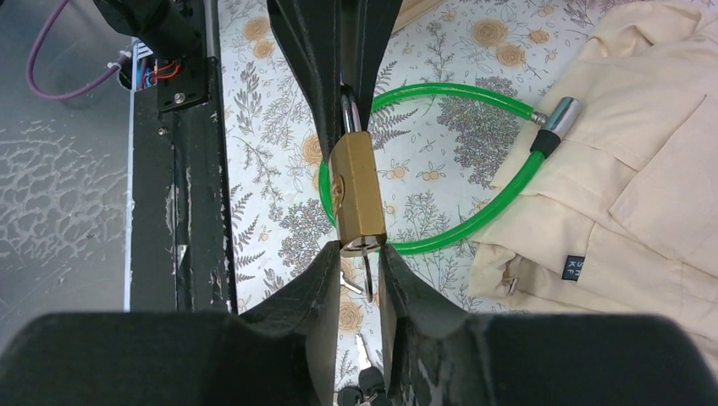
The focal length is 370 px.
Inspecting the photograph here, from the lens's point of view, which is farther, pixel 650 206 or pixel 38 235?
pixel 38 235

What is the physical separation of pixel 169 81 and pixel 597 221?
20.37 inches

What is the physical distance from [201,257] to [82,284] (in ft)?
0.51

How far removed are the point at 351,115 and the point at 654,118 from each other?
0.28 m

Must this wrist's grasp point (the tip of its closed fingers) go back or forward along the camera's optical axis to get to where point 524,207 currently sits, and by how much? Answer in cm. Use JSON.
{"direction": "forward", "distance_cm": 16.6}

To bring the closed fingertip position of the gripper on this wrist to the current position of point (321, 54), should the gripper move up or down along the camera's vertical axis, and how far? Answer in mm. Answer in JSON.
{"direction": "up", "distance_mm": 75}

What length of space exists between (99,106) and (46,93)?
0.11 metres

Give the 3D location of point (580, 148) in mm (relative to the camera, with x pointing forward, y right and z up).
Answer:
(312, 187, 50)

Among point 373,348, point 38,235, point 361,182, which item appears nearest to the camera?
point 361,182

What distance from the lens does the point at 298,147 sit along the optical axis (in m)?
0.42

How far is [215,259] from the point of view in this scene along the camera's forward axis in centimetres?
40.2

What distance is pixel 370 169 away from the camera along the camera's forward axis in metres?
0.13

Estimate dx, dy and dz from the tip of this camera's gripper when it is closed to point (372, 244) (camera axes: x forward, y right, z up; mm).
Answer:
(-14, 4, 4)

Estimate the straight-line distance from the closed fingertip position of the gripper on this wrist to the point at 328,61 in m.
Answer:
0.07

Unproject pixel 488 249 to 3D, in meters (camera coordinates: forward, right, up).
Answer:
(0.329, 0.114, -0.039)

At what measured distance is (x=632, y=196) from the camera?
28.0 cm

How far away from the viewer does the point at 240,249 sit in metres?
0.40

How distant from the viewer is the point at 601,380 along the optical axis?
0.100 ft

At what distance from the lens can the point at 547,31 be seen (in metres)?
0.41

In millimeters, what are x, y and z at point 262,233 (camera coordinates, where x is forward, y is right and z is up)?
(402, -110, -28)

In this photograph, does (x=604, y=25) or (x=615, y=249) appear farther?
(x=604, y=25)

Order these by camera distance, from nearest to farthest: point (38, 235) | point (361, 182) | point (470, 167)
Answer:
point (361, 182)
point (470, 167)
point (38, 235)

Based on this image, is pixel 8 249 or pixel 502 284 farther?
pixel 8 249

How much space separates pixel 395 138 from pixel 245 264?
21.4 cm

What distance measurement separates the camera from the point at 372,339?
345 mm

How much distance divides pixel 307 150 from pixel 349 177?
0.989 feet

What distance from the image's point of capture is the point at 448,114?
0.40m
